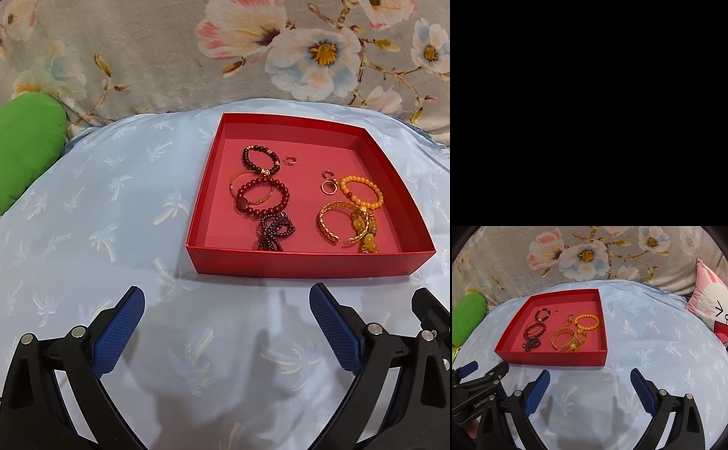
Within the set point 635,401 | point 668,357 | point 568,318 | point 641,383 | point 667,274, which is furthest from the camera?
point 667,274

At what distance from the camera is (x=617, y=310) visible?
0.307 metres

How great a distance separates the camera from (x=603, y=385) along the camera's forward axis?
16.7 centimetres

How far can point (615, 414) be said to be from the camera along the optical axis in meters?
0.134

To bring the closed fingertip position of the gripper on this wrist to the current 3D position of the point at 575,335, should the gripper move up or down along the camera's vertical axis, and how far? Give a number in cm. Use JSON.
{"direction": "up", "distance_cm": 5.1}

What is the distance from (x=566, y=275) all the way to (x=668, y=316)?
0.462m

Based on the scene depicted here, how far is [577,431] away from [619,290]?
41.8 centimetres

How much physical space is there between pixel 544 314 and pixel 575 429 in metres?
0.313

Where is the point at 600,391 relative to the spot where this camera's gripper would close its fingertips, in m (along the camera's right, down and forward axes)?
(0.014, 0.044, 0.032)

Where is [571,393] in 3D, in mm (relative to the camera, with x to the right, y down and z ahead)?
(-32, 84, 159)

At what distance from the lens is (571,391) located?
0.161 metres

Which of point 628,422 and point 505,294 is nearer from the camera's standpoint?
point 628,422

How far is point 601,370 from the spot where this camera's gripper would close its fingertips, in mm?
61

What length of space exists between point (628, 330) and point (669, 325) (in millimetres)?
158

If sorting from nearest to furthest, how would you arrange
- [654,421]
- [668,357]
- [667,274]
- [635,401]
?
1. [654,421]
2. [635,401]
3. [668,357]
4. [667,274]

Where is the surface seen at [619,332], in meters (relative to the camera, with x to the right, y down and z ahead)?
(0.069, -0.022, 0.249)

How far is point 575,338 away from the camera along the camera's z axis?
22.2 cm

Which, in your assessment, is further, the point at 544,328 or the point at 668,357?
the point at 544,328

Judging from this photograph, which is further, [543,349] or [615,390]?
[543,349]

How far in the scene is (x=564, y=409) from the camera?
0.140 m

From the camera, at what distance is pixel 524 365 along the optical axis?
0.627 feet

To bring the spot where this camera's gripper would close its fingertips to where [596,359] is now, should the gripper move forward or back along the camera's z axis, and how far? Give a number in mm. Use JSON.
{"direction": "forward", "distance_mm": 43}

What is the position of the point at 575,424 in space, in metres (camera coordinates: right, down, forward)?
(-0.023, 0.125, 0.125)

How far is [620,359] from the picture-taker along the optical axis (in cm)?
20.1

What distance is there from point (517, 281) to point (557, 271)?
0.210m

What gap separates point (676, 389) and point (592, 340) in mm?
214

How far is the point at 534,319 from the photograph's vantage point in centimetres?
29.8
